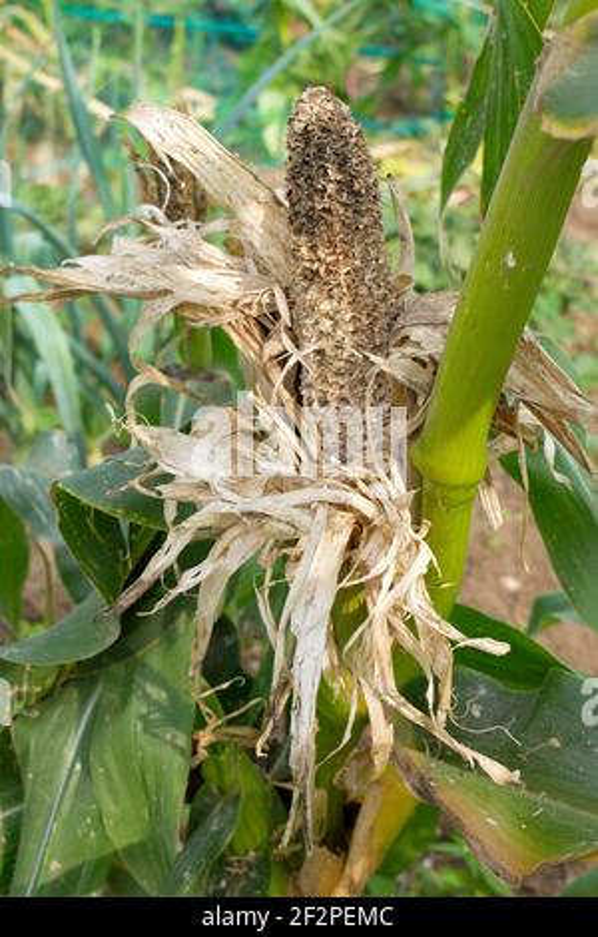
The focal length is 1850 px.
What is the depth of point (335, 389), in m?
0.824
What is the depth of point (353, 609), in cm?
83.5
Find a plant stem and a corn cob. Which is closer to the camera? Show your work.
Plant stem: pixel (489, 335), depth ≈ 73.0 cm
Corn cob: pixel (335, 256), depth ≈ 80.9 cm
Compare the depths: 73.0 < 80.9
Answer: plant stem
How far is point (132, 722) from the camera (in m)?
0.963
